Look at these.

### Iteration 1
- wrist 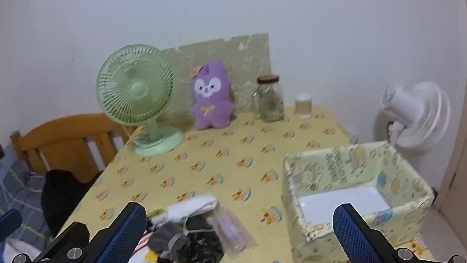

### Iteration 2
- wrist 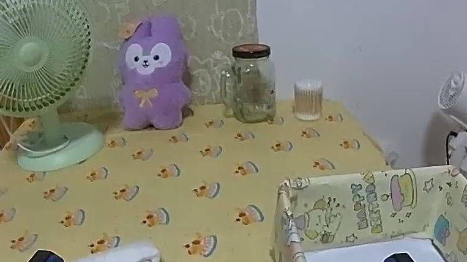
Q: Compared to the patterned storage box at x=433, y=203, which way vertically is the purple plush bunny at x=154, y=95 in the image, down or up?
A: up
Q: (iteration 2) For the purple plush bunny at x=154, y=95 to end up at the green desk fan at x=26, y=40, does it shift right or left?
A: left
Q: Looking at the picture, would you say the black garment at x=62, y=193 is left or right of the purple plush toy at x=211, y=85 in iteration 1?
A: left
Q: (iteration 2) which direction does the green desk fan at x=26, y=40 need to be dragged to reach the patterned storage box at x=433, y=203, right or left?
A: right
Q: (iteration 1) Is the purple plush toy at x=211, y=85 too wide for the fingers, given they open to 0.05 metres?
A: yes
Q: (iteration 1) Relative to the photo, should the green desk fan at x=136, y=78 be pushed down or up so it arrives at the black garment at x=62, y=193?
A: down
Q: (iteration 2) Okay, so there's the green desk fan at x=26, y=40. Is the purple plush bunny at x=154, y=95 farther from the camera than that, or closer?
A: farther
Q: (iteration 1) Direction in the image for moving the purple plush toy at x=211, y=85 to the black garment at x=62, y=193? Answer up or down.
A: down
